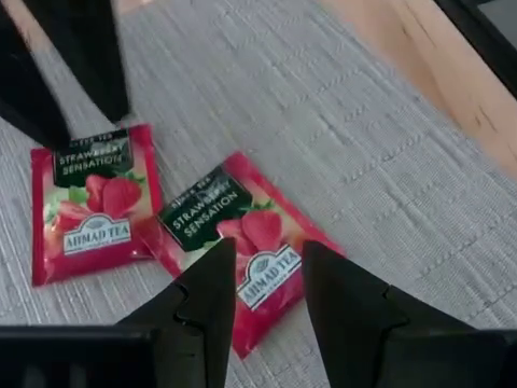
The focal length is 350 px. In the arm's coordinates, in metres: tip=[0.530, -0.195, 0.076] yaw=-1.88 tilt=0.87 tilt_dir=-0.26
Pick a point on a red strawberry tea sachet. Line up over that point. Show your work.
Red strawberry tea sachet: at (96, 184)
Spot straight below the gripper: (275, 297)
Error right in the image ~ -0.088 m
Error up in the image ~ 0.057 m
Image right, in the arm's axes = (cos(yaw), sin(yaw)) = (cos(-1.88), sin(-1.88)) = (-0.304, -0.953)
Image up, in the arm's axes = (-sin(yaw), cos(yaw)) = (0.953, -0.304)
Move = error right * image right + error up * image up = -0.088 * (-0.304, -0.953) + 0.057 * (0.953, -0.304) = (0.081, 0.067) m
Goal = tip + move = (0.530, -0.195) + (0.081, 0.067) = (0.611, -0.128) m
Length of the move = sqrt(0.081**2 + 0.067**2) = 0.105 m
Lined up already (within 0.02 m)? 0.105 >= 0.02, so no
